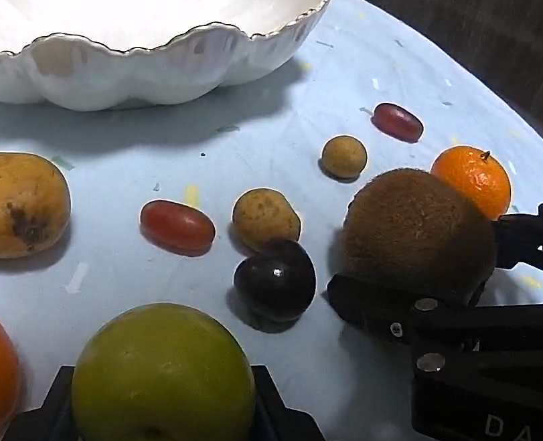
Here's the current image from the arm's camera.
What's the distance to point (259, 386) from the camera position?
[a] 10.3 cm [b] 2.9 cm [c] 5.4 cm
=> a
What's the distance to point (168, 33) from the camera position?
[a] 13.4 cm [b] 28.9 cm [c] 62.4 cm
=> b
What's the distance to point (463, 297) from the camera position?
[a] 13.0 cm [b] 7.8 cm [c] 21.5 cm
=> a
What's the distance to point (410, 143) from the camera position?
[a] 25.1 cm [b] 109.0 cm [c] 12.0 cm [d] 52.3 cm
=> a
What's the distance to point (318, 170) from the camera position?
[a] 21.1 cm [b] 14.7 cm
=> a
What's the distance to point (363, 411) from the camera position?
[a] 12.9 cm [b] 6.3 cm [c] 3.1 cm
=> a
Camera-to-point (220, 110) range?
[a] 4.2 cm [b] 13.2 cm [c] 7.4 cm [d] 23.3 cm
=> d
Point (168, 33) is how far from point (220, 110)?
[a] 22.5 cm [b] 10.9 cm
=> b
